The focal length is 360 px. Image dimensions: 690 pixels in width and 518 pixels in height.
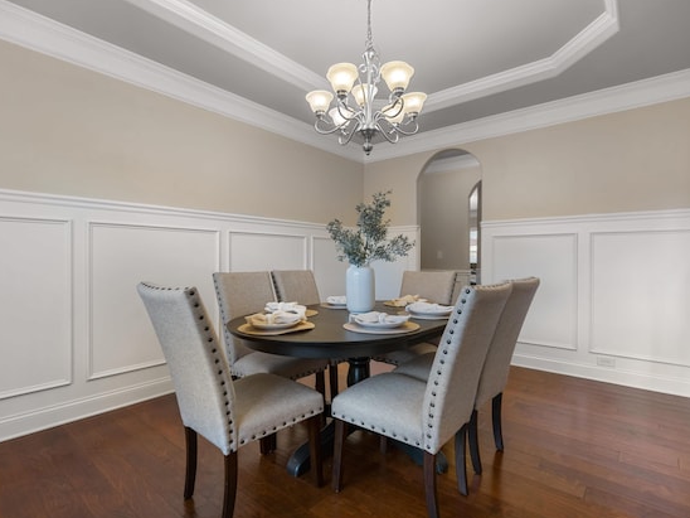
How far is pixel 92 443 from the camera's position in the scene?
6.29 feet

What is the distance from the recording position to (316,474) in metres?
1.59

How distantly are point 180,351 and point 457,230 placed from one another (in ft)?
19.0

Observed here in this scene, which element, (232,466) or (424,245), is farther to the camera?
(424,245)

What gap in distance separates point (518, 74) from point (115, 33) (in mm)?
2952

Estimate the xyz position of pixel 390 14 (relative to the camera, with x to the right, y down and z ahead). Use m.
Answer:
(0.28, -1.52, 2.24)

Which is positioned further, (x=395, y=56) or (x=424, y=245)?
(x=424, y=245)

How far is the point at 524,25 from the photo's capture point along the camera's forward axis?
239cm

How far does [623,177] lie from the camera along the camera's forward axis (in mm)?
3136

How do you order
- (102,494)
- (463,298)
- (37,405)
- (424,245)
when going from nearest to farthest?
(463,298)
(102,494)
(37,405)
(424,245)

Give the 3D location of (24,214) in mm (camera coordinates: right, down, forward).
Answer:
(-1874, -258, 1980)

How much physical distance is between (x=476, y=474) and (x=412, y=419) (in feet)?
2.18

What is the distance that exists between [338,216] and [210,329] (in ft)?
10.4

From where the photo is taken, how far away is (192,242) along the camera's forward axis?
2.83 metres

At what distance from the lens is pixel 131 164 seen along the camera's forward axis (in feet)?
8.11

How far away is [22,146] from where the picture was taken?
1983 millimetres

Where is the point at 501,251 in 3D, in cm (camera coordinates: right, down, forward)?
(158, -8, 373)

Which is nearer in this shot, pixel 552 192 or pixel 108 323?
pixel 108 323

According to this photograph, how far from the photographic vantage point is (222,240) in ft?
9.98

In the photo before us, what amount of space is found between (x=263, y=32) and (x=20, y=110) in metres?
1.55

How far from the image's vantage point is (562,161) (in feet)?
11.2

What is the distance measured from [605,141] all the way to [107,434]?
4330 millimetres

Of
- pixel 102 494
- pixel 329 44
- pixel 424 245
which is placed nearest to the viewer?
pixel 102 494
